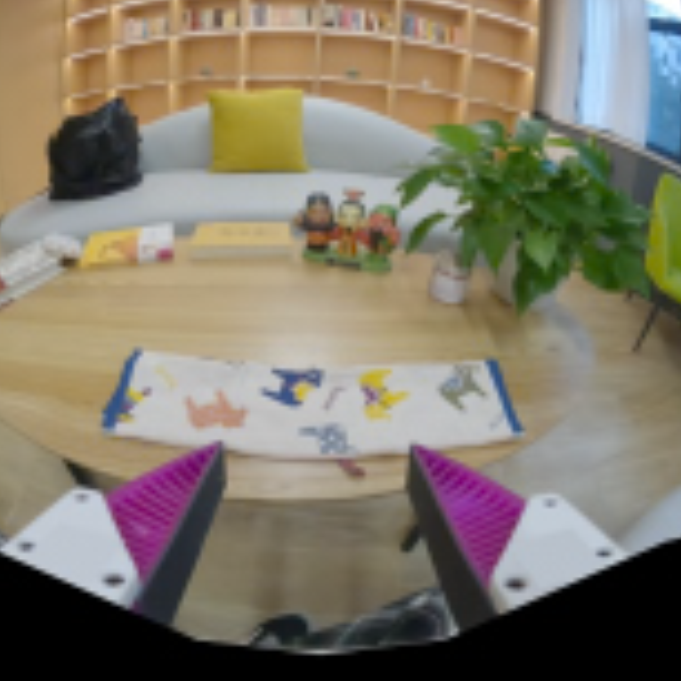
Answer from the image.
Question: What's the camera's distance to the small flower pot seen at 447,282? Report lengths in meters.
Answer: 0.653 m

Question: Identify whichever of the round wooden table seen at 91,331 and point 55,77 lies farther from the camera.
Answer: point 55,77

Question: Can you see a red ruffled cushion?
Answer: no

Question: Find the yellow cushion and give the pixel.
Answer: 255,131

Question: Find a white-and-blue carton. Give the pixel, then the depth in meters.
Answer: no white-and-blue carton in view

